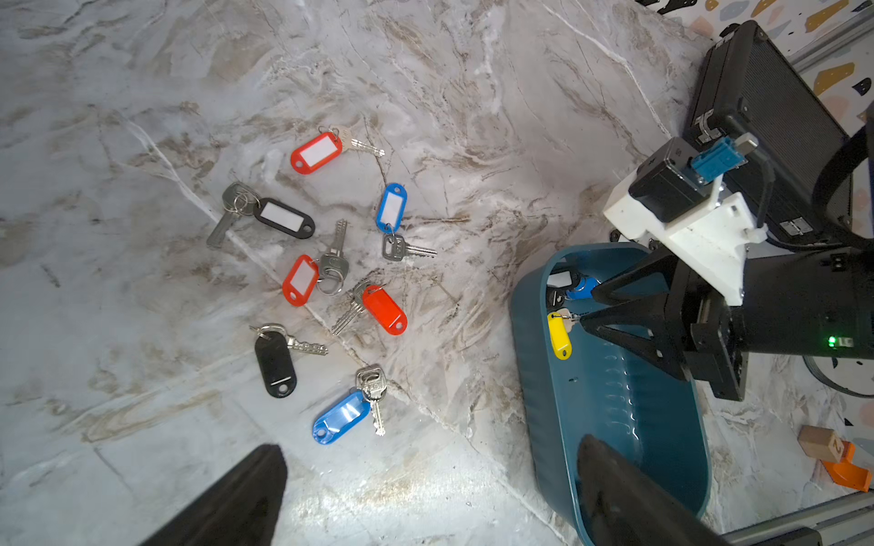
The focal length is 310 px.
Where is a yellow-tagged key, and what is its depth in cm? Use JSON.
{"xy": [562, 346], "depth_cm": 32.4}
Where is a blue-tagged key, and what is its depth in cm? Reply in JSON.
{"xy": [389, 214], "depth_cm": 28.4}
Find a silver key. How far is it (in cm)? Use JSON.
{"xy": [241, 198], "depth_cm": 24.7}
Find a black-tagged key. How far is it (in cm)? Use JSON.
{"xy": [271, 344], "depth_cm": 23.6}
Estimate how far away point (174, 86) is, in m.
0.245
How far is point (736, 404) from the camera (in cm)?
41.3
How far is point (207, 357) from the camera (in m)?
0.225
